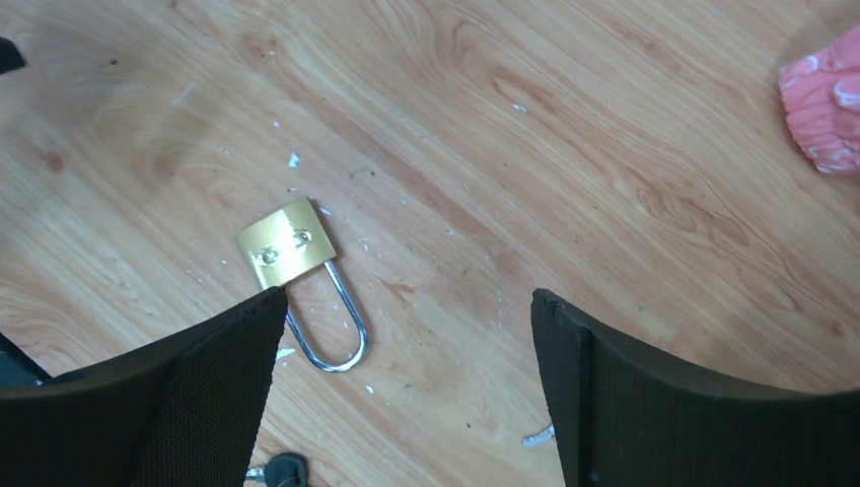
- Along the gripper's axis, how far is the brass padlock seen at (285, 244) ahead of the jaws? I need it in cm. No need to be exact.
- 10 cm
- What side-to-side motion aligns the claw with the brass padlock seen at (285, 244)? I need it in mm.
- 86 mm left
